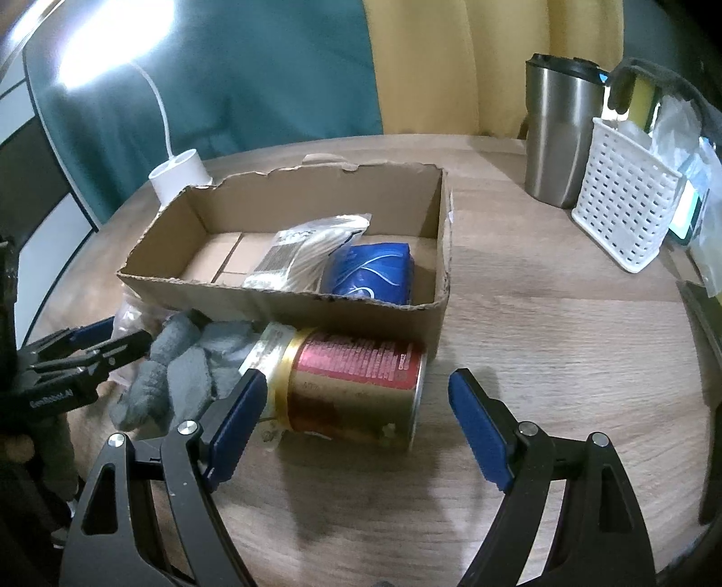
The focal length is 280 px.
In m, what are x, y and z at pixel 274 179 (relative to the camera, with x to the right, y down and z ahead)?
(-0.068, -0.099, 0.213)

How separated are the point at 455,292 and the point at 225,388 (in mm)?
161

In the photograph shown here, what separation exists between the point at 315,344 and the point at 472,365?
0.098m

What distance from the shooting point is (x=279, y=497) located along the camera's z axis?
124 mm

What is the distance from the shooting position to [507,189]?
10.55 inches

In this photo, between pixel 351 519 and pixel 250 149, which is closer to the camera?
pixel 351 519

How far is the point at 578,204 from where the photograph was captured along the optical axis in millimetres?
204

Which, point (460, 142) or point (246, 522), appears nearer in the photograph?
point (246, 522)

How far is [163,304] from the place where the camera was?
175 millimetres

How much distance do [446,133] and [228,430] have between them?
489 millimetres

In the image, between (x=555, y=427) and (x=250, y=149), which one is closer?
(x=555, y=427)

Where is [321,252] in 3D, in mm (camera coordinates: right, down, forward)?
(-23, -29, 181)

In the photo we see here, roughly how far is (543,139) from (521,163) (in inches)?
4.88

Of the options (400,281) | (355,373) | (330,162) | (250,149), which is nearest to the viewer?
(355,373)

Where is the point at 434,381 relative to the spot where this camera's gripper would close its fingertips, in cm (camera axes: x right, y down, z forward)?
(4.6, 1.3, 2.6)

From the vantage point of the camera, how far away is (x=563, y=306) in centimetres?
16.7

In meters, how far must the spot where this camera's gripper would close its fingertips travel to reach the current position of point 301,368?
0.029

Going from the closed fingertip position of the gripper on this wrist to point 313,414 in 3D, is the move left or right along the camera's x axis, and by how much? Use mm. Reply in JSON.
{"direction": "left", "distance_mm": 19}

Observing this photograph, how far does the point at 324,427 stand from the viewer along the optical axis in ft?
0.365

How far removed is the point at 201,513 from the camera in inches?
1.54

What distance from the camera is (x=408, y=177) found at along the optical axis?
188mm

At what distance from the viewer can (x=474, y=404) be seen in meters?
0.086

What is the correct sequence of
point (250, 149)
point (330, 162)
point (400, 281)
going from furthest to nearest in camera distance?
point (250, 149) > point (330, 162) > point (400, 281)

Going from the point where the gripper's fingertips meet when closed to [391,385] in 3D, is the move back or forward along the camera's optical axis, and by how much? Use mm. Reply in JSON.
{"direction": "back", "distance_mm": 24}

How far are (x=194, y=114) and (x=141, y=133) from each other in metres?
0.181

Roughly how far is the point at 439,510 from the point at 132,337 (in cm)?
21.6

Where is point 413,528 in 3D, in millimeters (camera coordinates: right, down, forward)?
(30, 119, 105)
